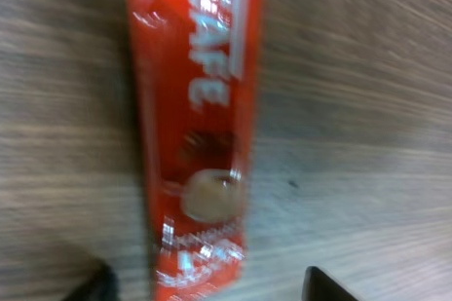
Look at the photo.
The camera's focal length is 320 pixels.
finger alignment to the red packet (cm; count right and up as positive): (-0.2, +7.0)
